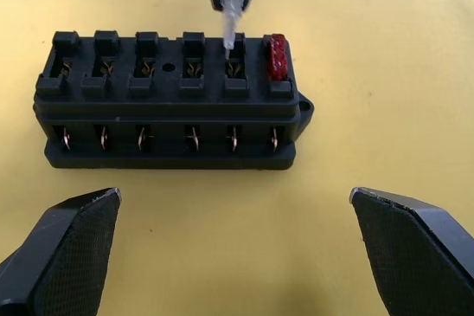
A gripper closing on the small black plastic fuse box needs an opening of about 0.05m.
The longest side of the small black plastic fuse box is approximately 0.11m.
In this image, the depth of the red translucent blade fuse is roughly 0.12m.
